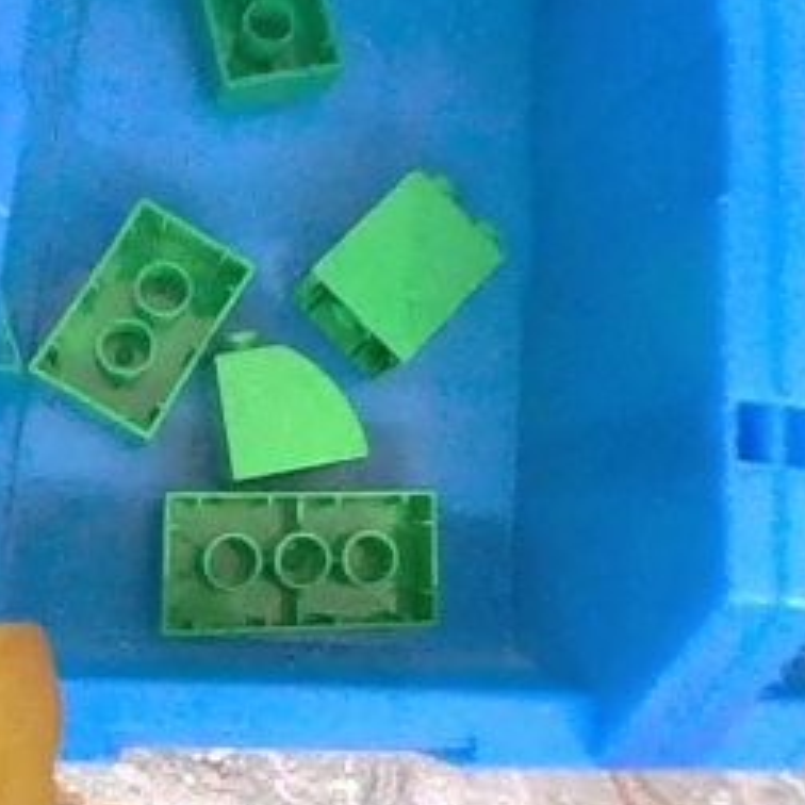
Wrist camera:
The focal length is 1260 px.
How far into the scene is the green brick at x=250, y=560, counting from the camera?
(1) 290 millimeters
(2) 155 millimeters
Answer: (1)
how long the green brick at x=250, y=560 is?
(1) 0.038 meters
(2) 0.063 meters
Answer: (2)
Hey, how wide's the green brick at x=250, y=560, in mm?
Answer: 31 millimeters
